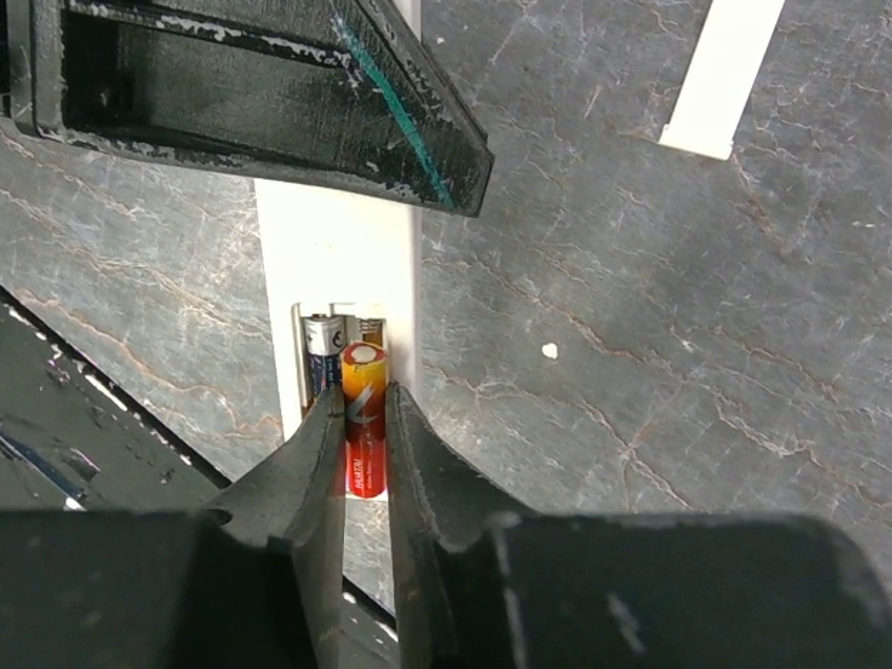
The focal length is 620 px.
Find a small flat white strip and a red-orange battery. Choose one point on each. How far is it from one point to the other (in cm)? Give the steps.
Small flat white strip: pixel (725, 67), depth ≈ 23.0 cm
Red-orange battery: pixel (366, 377), depth ≈ 13.8 cm
Gap across the image ≈ 17.3 cm
Depth gap = 23.0 − 13.8 = 9.2 cm
Distance = √(gap across the image² + depth gap²) = √(17.3² + 9.2²) = 19.6 cm
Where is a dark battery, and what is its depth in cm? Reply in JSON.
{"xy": [320, 341], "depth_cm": 14.8}
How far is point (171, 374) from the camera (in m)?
0.30
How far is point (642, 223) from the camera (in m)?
0.25
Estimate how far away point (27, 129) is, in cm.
11.0
